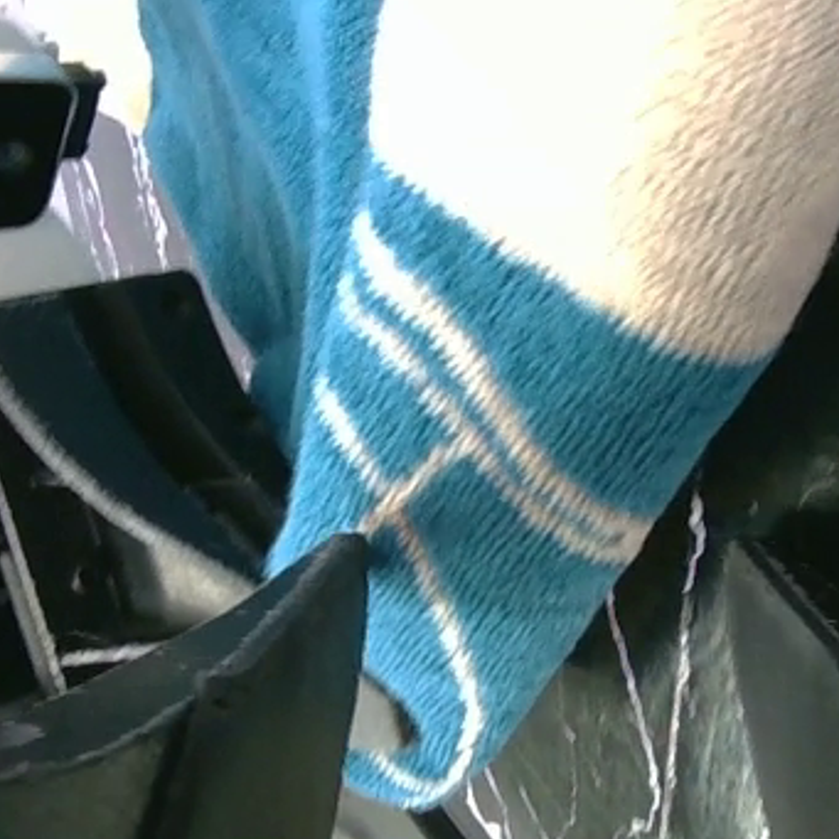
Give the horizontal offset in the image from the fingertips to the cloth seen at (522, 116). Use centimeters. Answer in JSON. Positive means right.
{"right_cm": -0.2}
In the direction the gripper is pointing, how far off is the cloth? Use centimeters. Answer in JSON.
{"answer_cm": 1.3}
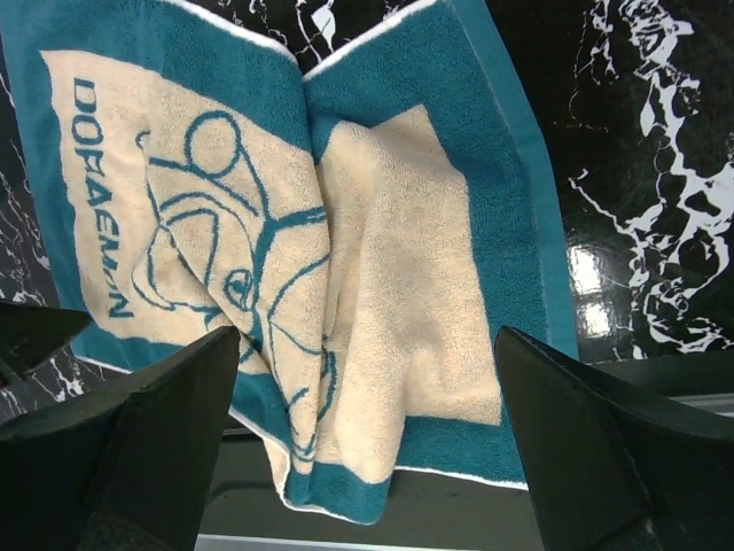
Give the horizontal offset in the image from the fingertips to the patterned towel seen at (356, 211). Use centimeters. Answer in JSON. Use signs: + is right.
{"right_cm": -0.8}
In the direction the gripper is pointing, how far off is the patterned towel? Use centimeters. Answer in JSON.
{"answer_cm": 14.2}
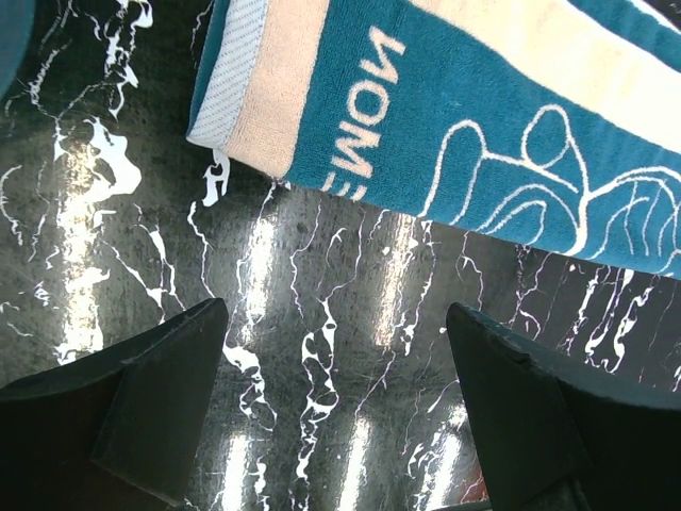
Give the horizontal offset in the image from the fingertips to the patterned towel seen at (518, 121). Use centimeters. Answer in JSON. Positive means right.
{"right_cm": 12.1}
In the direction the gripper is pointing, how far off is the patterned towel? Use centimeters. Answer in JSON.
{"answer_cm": 17.3}
